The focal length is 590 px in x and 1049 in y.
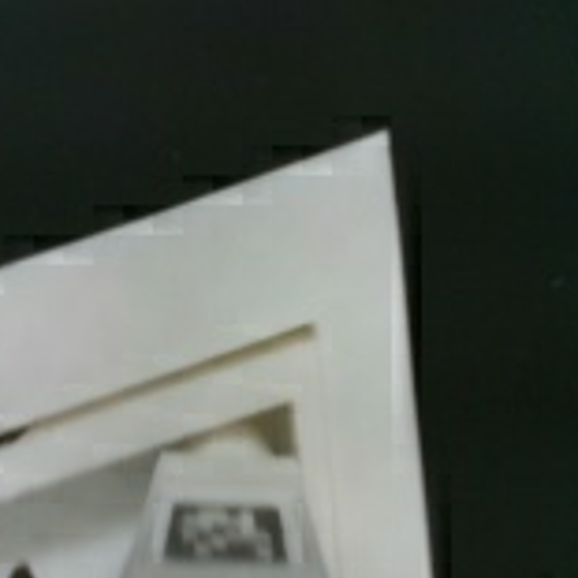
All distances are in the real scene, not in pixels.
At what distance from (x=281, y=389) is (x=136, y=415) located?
0.03 metres

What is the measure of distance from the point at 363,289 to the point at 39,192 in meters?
0.09

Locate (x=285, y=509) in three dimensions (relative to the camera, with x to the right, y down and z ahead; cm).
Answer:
(-0.1, 2.3, 10.9)

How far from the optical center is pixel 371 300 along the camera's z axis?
0.13m

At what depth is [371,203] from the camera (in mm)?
131

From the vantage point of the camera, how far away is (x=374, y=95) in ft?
0.52

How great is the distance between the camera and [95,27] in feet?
0.50

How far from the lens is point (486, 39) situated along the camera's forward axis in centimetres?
16.1

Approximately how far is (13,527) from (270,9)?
0.340 feet

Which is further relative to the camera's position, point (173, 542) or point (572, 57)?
point (572, 57)

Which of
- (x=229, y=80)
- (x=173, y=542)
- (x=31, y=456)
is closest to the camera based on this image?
(x=173, y=542)

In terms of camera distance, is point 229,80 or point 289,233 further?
point 229,80

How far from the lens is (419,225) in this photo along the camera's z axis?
162 mm

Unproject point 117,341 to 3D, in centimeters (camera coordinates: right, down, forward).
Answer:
(-3.8, 0.6, 12.7)

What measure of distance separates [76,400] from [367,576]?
69 millimetres

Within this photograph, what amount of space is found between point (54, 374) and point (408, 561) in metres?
0.08

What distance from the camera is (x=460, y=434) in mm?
165

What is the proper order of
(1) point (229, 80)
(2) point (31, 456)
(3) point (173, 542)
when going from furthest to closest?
1. (1) point (229, 80)
2. (2) point (31, 456)
3. (3) point (173, 542)

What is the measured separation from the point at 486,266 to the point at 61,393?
0.11 metres

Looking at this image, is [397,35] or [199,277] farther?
[397,35]

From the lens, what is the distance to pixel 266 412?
0.14m

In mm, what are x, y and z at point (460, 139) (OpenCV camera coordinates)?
(46, -22, 162)

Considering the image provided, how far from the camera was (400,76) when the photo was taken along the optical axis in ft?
0.52
